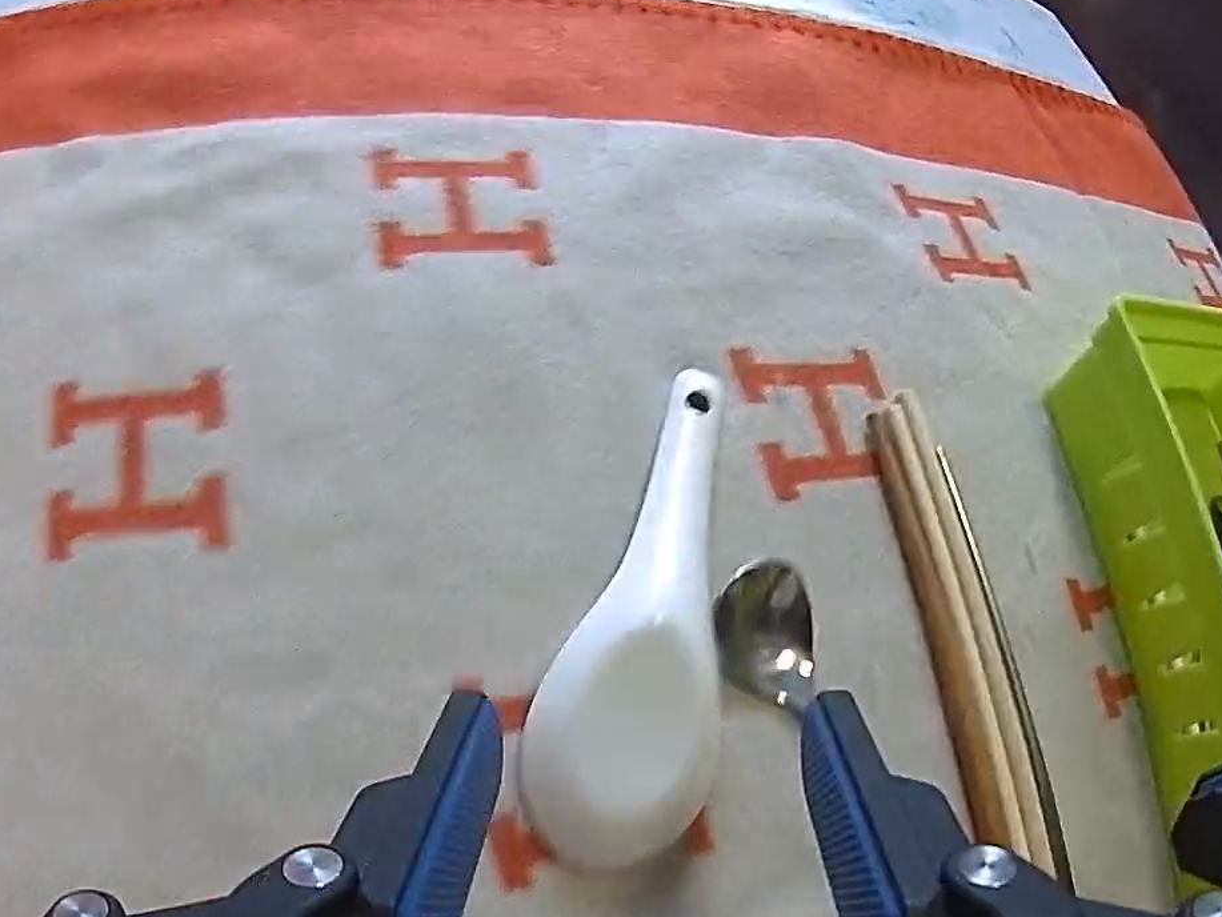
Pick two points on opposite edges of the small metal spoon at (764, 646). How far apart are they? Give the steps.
Actual size ≈ 3.4 cm
Edges: (757, 561), (770, 706)
Size in pixels = √((770 - 757)² + (706 - 561)²) = 146 px
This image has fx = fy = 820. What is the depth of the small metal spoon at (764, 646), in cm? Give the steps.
Depth = focal length · actual size / size in pixels = 820 · 3.4 / 146 = 19.1 cm
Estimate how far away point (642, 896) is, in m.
0.157
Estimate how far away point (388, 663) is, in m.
0.162
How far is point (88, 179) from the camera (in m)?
0.180
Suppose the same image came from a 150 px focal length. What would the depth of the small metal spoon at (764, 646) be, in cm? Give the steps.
Depth = focal length · actual size / size in pixels = 150 · 3.4 / 146 = 3.5 cm
